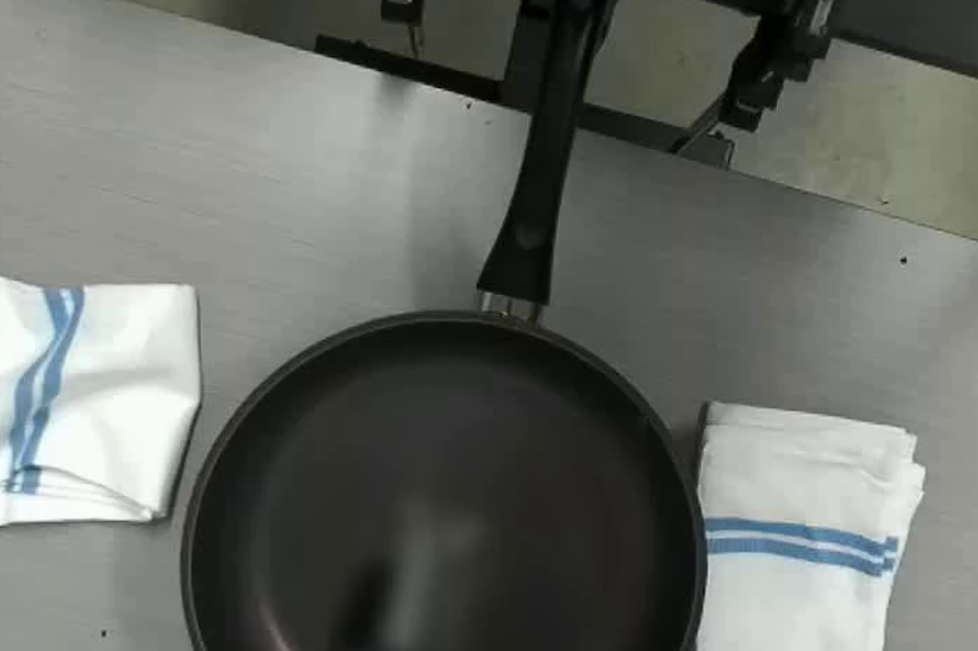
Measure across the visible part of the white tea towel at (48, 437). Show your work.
True span ≈ 14.3 cm
Edges: (41, 521), (63, 290)
Span in pixels = √((63 - 41)² + (521 - 290)²) = 232 px
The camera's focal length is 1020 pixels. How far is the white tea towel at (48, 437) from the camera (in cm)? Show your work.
Depth = focal length × true span / span in pixels = 1020 × 14.3 / 232 = 62.9 cm
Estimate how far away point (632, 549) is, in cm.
64.1
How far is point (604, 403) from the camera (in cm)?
62.0
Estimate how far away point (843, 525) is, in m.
0.631
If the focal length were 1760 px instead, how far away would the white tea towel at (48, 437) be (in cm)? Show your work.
Depth = focal length × true span / span in pixels = 1760 × 14.3 / 232 = 108.5 cm
